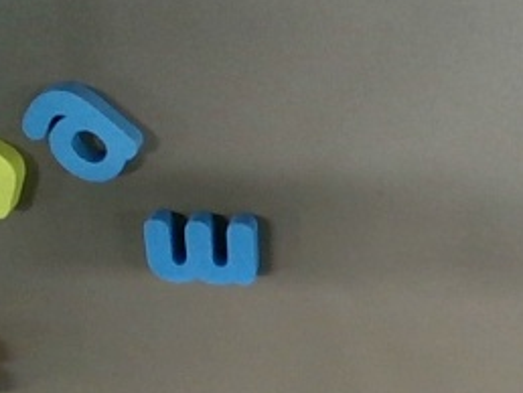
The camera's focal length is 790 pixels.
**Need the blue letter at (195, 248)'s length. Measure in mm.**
around 37 millimetres

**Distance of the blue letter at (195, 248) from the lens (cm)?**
Looks like 25.8 centimetres.

